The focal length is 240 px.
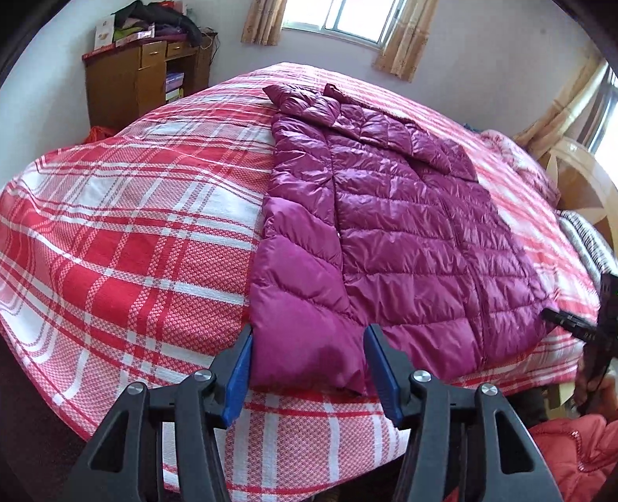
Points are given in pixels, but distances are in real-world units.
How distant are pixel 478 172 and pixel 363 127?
44.1cm

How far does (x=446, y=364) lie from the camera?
6.42 inches

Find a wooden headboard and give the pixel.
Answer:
[582, 184]

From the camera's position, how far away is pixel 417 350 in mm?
167

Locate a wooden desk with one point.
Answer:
(127, 79)

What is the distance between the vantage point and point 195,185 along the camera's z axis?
7.65 inches

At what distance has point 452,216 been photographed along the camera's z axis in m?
0.273

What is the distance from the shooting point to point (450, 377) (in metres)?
0.161

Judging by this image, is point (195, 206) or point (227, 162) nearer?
point (195, 206)

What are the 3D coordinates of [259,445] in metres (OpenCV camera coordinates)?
(-0.025, 0.097, 0.089)

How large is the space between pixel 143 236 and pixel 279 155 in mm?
166

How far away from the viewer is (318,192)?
0.224m

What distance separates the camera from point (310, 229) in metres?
0.184

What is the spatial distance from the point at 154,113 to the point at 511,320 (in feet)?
2.069

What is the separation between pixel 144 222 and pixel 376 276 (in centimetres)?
19.6

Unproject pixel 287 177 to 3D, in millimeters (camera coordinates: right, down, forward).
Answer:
(-20, -69, 218)

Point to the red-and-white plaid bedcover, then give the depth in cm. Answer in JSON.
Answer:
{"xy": [131, 251], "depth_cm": 14.1}

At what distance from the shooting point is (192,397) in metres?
0.061

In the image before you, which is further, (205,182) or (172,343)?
(205,182)
